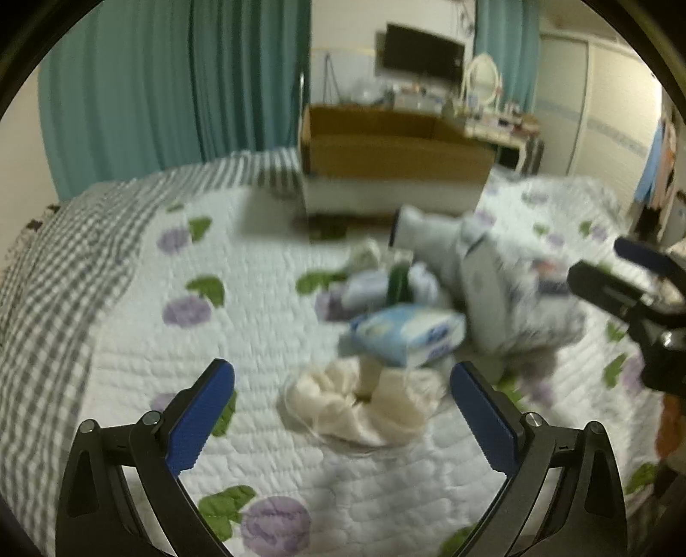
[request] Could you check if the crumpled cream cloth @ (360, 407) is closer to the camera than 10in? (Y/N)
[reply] Y.
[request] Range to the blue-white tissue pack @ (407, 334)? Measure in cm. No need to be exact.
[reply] 15cm or so.
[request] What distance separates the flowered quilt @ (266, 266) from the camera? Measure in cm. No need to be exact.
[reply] The depth is 25cm.
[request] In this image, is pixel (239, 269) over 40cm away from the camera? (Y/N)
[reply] N.
